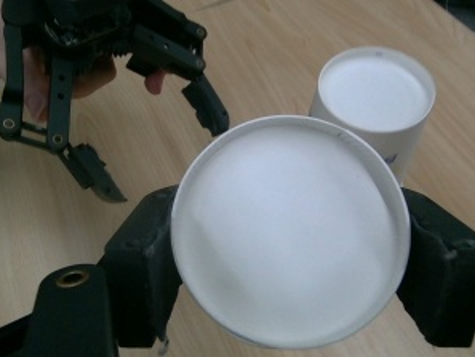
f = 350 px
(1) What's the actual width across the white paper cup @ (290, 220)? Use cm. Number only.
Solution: 5.4
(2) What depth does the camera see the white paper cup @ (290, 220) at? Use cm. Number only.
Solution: 8.2
